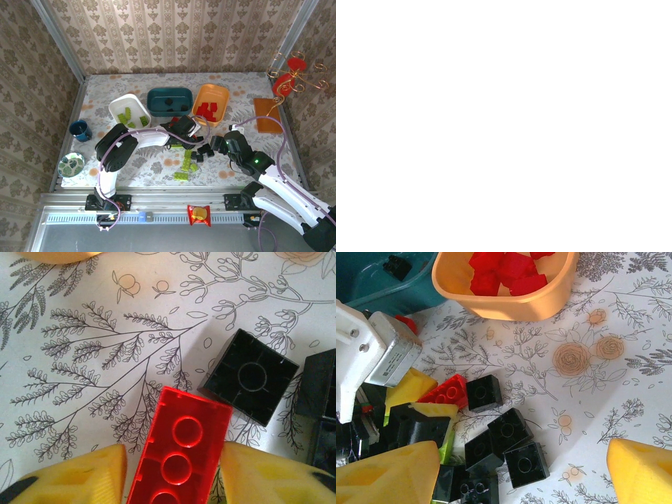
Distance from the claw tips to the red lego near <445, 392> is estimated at 17.7 cm.
